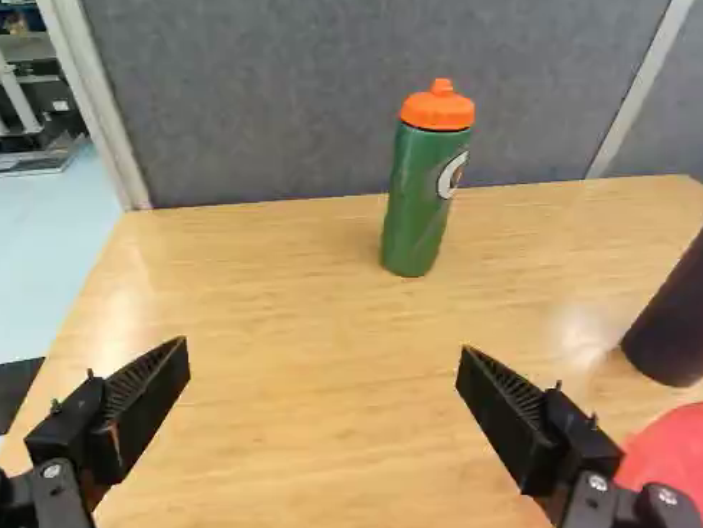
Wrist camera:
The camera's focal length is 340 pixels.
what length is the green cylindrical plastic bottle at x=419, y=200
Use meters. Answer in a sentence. The overall length of the green cylindrical plastic bottle at x=419, y=200 works out to 0.219 meters.
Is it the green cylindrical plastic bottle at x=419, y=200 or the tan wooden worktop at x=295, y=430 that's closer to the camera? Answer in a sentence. Between the tan wooden worktop at x=295, y=430 and the green cylindrical plastic bottle at x=419, y=200, the nearer to the camera turns out to be the tan wooden worktop.
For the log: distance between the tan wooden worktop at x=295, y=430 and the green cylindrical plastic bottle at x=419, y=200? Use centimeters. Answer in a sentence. The segment joining the tan wooden worktop at x=295, y=430 and the green cylindrical plastic bottle at x=419, y=200 has a length of 26.0 centimeters.
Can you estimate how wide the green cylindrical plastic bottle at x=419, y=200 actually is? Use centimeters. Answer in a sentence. The physical width of the green cylindrical plastic bottle at x=419, y=200 comes out to 7.1 centimeters.
